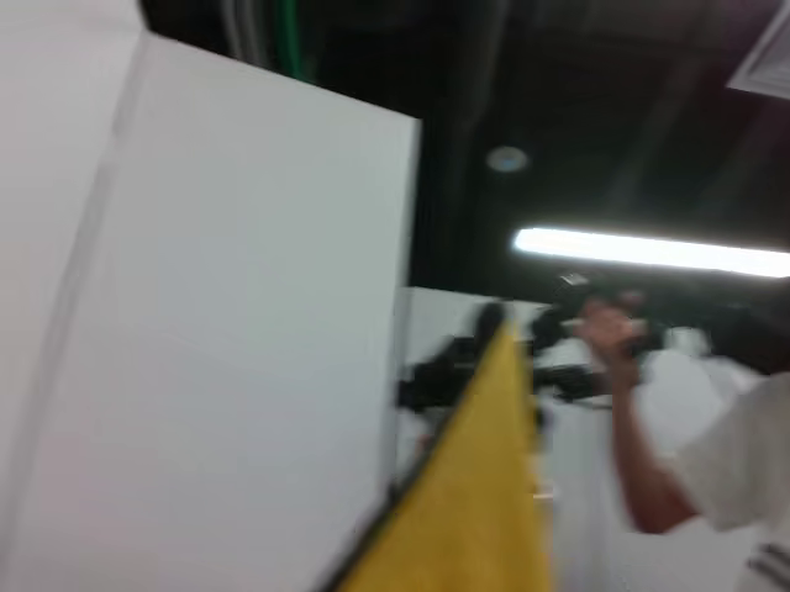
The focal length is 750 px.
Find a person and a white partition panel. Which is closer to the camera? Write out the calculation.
Person: pixel (716, 458), depth ≈ 100.0 cm
White partition panel: pixel (236, 347), depth ≈ 87.6 cm
Depths: 87.6 < 100.0
Answer: white partition panel
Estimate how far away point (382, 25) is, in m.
2.436
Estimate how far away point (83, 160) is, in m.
0.870
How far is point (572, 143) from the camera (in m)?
3.130
